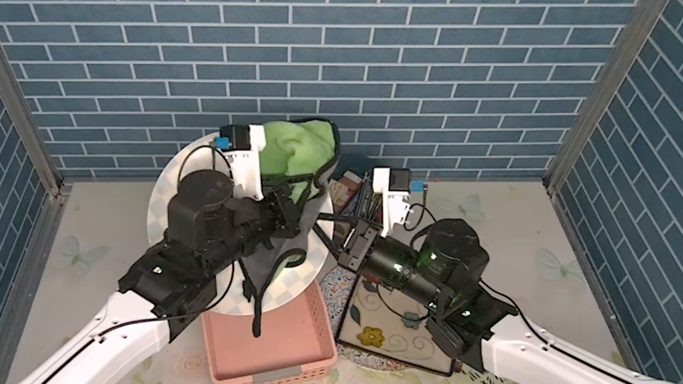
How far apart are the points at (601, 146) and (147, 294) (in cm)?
100.9
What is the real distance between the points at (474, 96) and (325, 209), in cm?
58.3
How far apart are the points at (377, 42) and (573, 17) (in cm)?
35.8
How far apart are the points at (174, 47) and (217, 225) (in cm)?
59.3
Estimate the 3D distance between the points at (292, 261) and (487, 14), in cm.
62.2
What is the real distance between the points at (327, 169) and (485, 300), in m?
0.255
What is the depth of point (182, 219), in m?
0.519
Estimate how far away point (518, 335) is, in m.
0.569
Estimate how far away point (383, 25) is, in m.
0.972
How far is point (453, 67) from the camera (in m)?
1.046
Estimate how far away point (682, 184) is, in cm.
88.1
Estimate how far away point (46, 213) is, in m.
1.233
